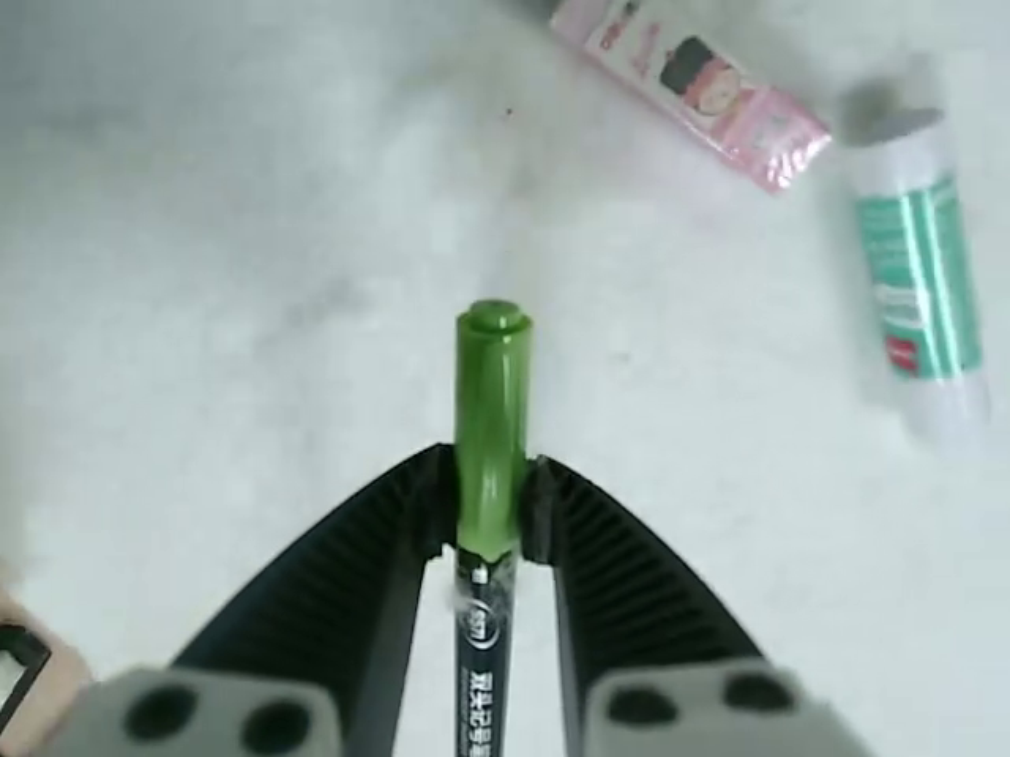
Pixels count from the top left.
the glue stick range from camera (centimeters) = 15.7
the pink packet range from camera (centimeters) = 16.3
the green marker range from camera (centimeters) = 11.8
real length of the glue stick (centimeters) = 8.6
